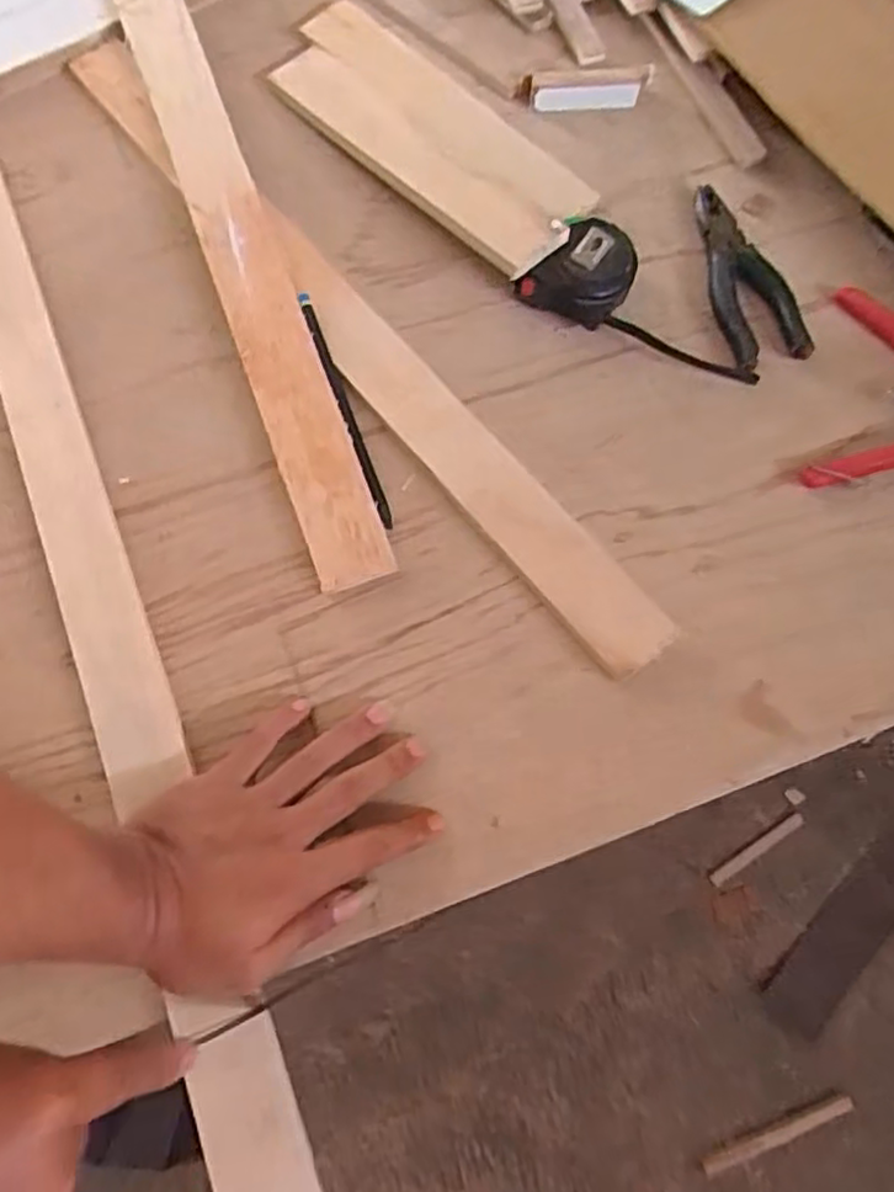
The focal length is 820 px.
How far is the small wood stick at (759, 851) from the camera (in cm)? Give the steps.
Opposite edges: (711, 883), (801, 815)
Actual size across the view ≈ 16.5 cm
Size in pixels = √((801 - 711)² + (883 - 815)²) = 113 px
Distance = focal length × actual size / size in pixels = 820 × 16.5 / 113 = 119.7 cm
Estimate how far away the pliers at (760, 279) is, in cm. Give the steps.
Opposite edges: (694, 198), (758, 362)
Actual size across the view ≈ 12.2 cm
Size in pixels = √((758 - 694)² + (362 - 198)²) = 176 px
Distance = focal length × actual size / size in pixels = 820 × 12.2 / 176 = 56.8 cm
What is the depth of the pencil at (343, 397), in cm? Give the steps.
Opposite edges: (301, 292), (391, 529)
Actual size across the view ≈ 16.1 cm
Size in pixels = √((391 - 301)² + (529 - 292)²) = 254 px
Distance = focal length × actual size / size in pixels = 820 × 16.1 / 254 = 52.0 cm
